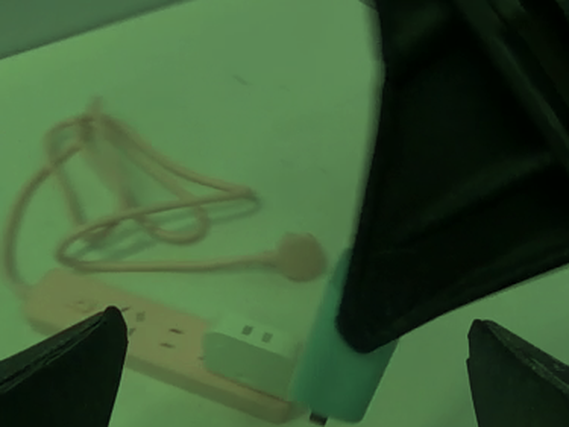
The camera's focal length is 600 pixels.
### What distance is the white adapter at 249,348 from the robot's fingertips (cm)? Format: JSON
{"answer_cm": 21.6}

